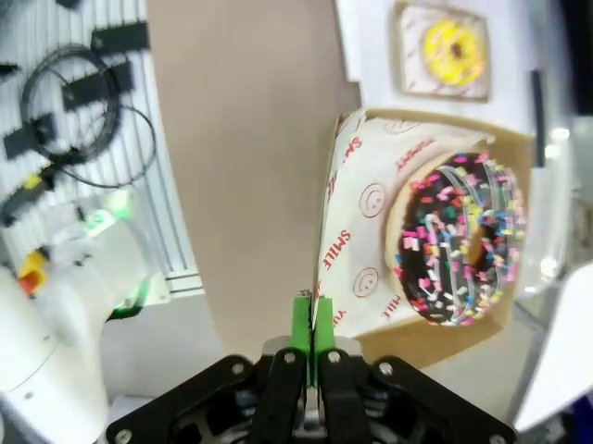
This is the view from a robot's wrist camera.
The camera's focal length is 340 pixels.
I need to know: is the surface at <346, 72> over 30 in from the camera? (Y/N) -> N
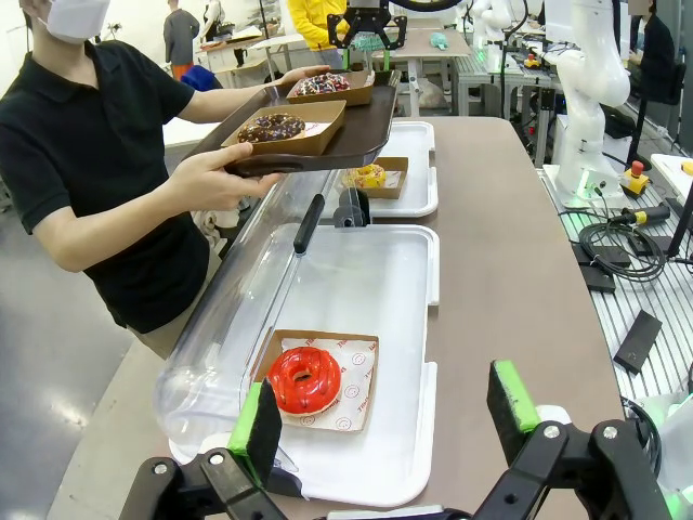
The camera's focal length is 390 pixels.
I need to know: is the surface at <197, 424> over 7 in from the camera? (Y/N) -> Y
